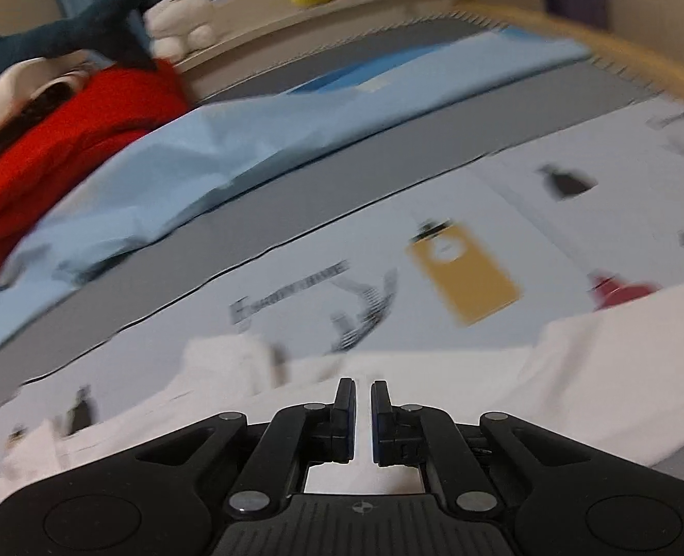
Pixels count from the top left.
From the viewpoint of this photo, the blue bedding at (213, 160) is 513mm away.
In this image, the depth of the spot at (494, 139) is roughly 453mm.
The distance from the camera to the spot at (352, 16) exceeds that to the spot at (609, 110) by 507mm.
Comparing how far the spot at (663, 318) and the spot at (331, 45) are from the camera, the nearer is the spot at (663, 318).
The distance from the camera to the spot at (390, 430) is 91mm.
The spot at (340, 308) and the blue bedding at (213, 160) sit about 316mm from each other.
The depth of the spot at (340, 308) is 345mm.
